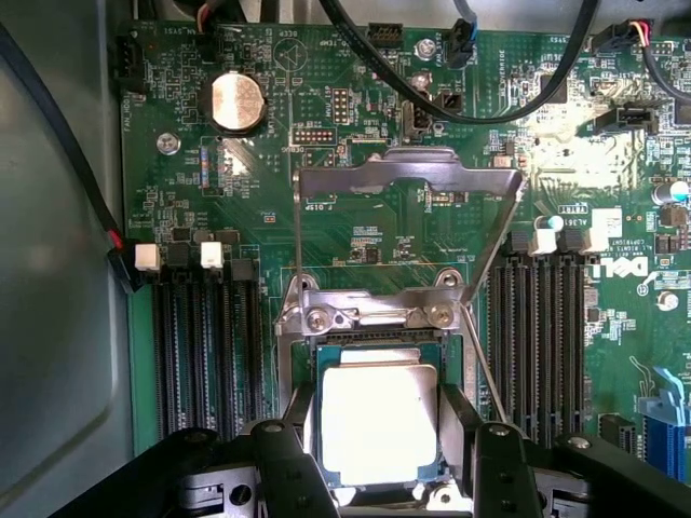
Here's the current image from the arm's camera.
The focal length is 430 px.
The socket seen at (378, 343) appears at a camera distance of 0.151 metres.
The cpu seen at (378, 422) appears at a camera distance of 0.140 metres.
The load plate seen at (411, 166) appears at a camera distance of 0.107 metres.
The spot at pixel (403, 464) appears at a camera distance of 0.141 metres.
The spot at pixel (160, 479) appears at a camera distance of 0.080 metres.
The spot at pixel (234, 193) appears at a camera distance of 0.155 metres.
Looking through the camera, the spot at pixel (300, 174) is about 0.105 metres away.
